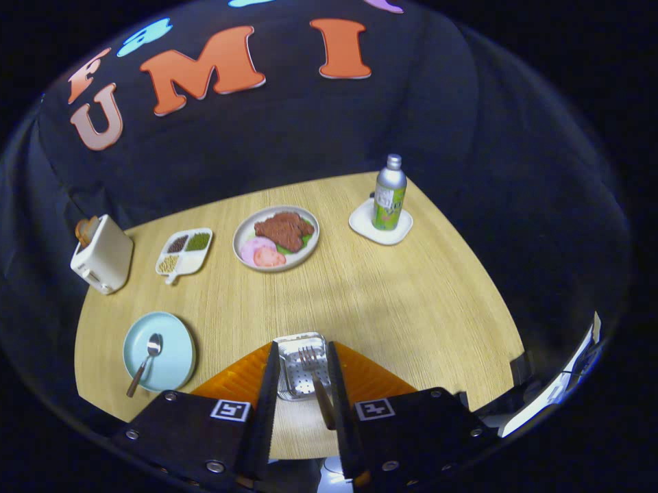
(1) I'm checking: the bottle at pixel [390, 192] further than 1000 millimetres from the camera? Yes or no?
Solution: No.
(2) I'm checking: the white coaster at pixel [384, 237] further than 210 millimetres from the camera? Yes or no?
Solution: Yes.
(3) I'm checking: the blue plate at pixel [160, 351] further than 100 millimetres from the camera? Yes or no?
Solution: Yes.
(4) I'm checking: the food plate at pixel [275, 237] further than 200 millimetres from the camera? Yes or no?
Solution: Yes.
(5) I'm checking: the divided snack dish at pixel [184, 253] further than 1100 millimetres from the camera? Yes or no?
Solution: No.
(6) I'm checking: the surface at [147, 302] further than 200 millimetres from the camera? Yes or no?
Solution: Yes.
